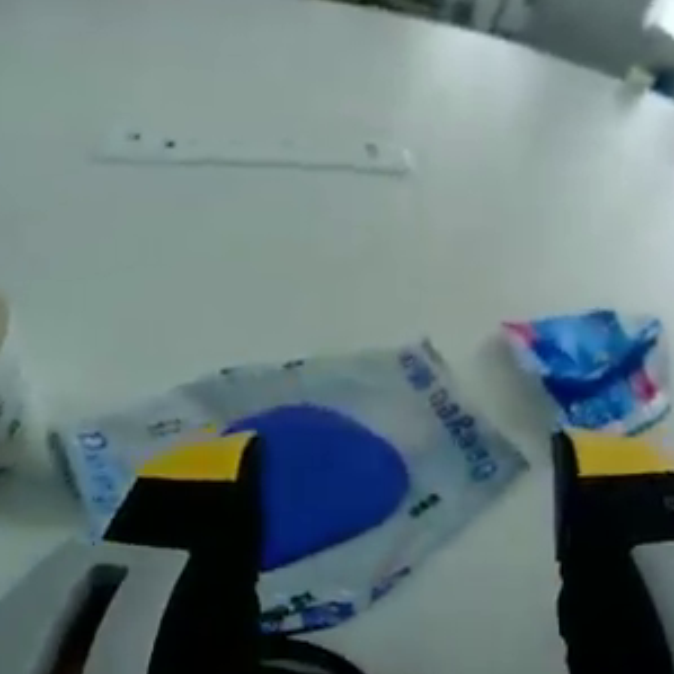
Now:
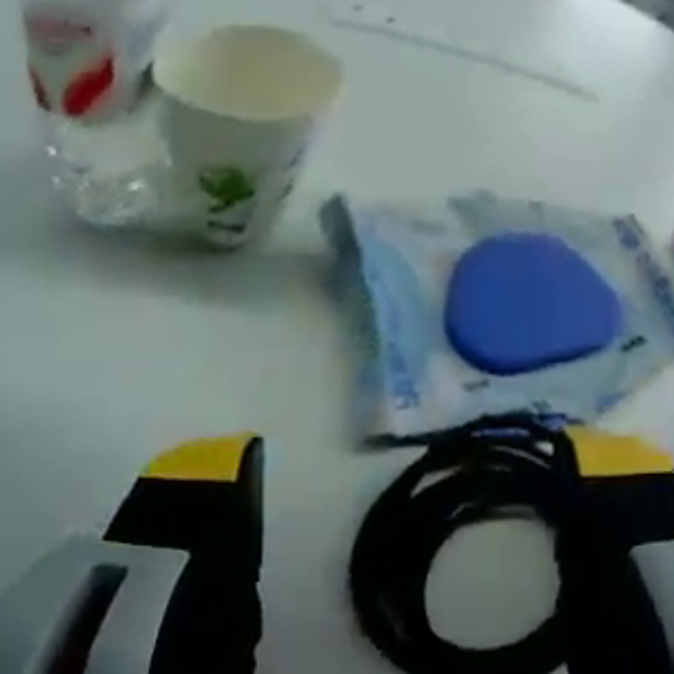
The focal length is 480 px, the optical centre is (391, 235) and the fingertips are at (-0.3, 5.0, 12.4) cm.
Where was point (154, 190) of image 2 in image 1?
out of view
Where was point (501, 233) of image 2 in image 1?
[250, 413]
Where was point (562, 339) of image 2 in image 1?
[330, 520]
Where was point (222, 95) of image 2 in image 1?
out of view
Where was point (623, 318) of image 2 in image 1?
[410, 478]
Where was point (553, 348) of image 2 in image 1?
[320, 532]
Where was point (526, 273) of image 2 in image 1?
[277, 457]
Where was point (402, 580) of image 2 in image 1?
out of view
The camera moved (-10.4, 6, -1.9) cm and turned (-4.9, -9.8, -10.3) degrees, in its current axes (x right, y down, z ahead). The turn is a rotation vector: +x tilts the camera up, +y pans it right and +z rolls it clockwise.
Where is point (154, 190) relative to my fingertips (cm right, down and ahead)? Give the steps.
In image 1: out of view, so can't triangulate
Depth: about 20.7 cm
Right of the camera: about -11.3 cm
Down from the camera: about -2.1 cm
Offset = (right, down, depth) - fingertips = (-11.3, -2.1, 20.7) - (-0.3, 5.0, 12.4) = (-11.0, -7.1, 8.3) cm
Between the fingers? no
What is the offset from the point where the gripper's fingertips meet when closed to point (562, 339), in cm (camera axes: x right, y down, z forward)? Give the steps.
In image 1: (330, 520)
Lens distortion: too large to triangulate
Depth: about 22.4 cm
Right of the camera: about 8.5 cm
Down from the camera: about 5.2 cm
Offset = (right, down, depth) - fingertips = (8.5, 5.2, 22.4) - (-0.3, 5.0, 12.4) = (8.8, 0.2, 10.0) cm
Between the fingers? no
